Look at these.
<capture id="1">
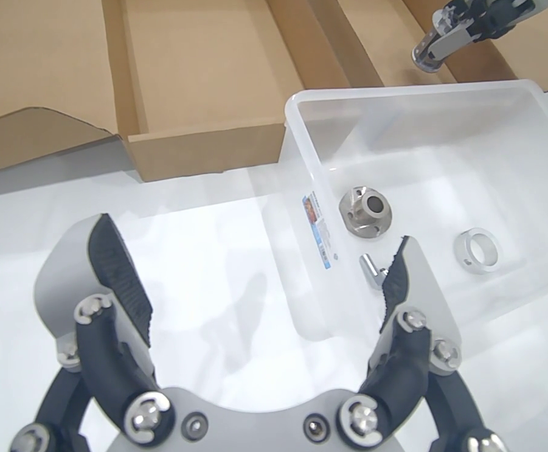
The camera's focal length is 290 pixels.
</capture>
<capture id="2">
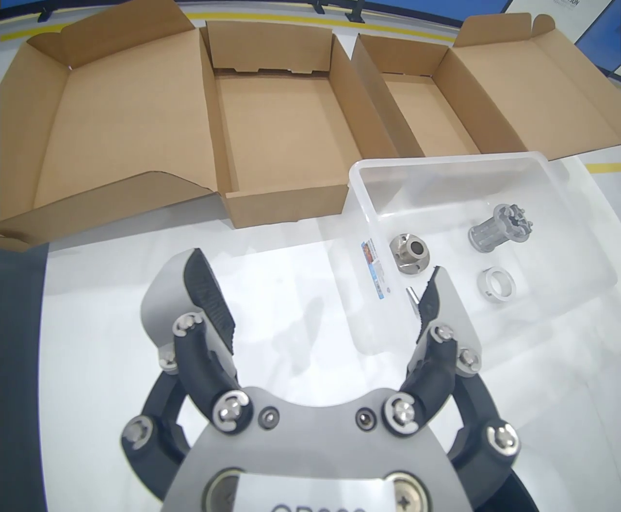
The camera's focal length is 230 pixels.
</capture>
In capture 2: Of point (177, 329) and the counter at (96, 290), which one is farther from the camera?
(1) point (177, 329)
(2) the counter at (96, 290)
(2) the counter at (96, 290)
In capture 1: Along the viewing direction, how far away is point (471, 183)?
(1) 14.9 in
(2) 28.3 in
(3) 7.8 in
(1) 14.9 in
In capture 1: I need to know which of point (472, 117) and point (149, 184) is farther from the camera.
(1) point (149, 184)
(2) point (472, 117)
(2) point (472, 117)
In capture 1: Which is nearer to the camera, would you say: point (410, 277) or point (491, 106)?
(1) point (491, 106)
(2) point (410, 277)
(2) point (410, 277)
